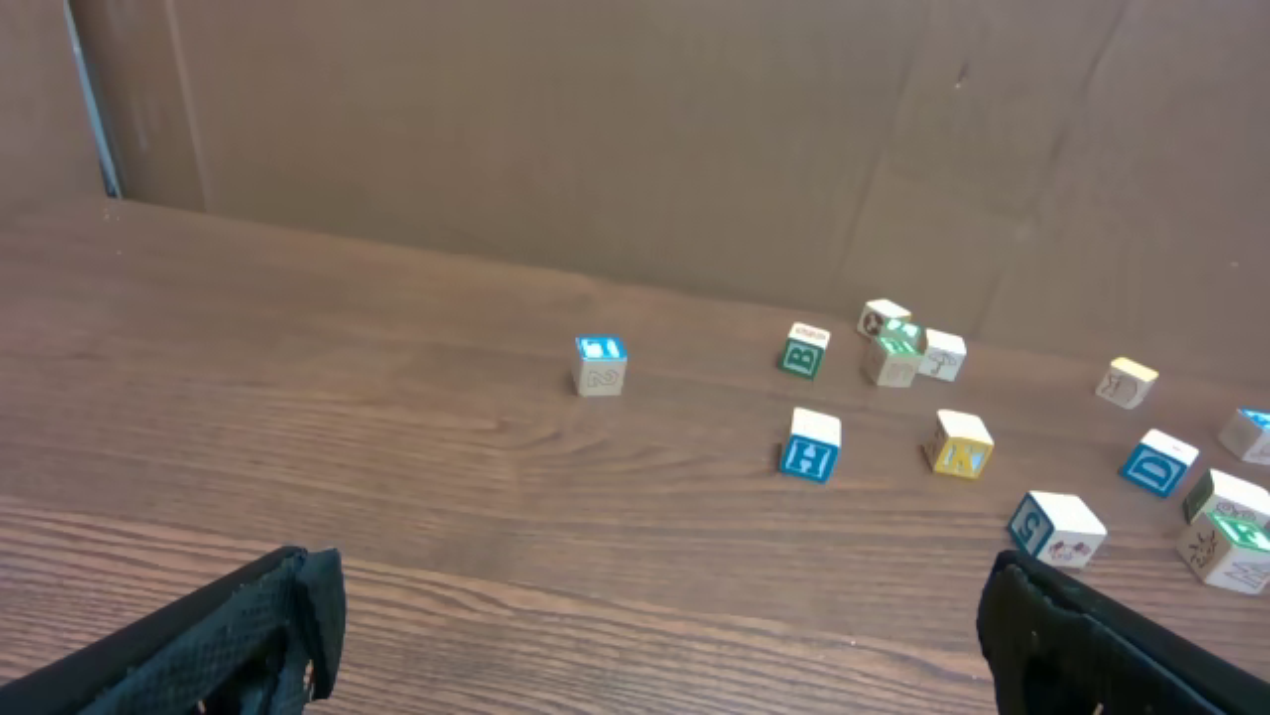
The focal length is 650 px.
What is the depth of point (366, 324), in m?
0.486
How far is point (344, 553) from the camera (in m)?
0.301
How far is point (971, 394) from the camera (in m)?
0.524
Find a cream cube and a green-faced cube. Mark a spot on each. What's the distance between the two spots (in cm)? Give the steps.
Cream cube: at (1126, 384), depth ≈ 54.0 cm
Green-faced cube: at (808, 338), depth ≈ 50.1 cm
Gap across the image ≈ 28.3 cm
Depth gap = 54.0 − 50.1 = 3.9 cm
Distance = √(gap across the image² + depth gap²) = √(28.3² + 3.9²) = 28.6 cm
